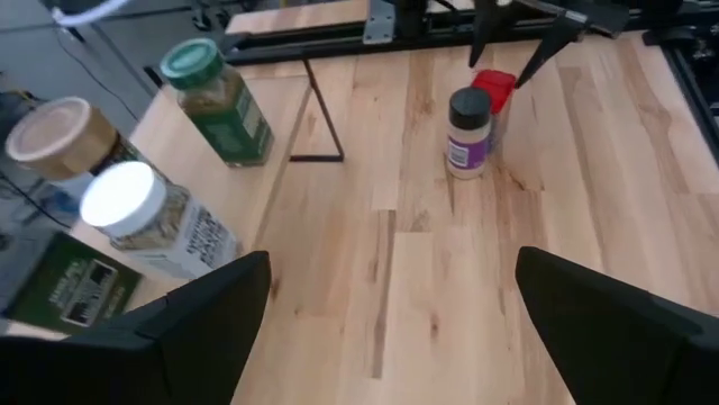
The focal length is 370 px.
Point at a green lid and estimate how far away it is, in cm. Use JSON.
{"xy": [191, 65], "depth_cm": 26.1}
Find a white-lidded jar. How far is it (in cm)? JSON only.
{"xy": [143, 209], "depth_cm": 19.9}
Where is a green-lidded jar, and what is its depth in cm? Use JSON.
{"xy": [216, 100], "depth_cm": 27.8}
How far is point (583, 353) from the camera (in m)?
0.079
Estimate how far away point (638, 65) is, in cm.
51.4
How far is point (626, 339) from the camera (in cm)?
6.8
